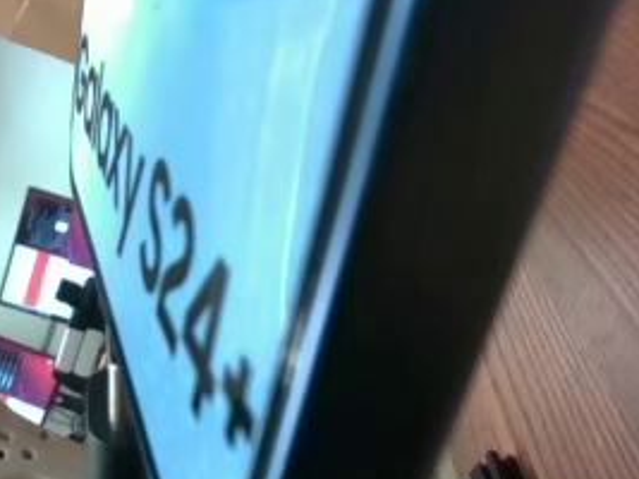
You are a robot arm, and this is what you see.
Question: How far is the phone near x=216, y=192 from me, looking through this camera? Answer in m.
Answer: From the look of it, the phone near x=216, y=192 is 0.041 metres from the camera.

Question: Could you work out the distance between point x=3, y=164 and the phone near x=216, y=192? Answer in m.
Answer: The Euclidean distance from point x=3, y=164 to the phone near x=216, y=192 measures 4.676 metres.

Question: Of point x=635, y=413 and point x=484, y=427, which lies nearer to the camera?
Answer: When point x=635, y=413 and point x=484, y=427 are compared by distance to the camera, the closer is point x=635, y=413.

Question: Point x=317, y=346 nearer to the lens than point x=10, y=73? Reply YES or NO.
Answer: YES.

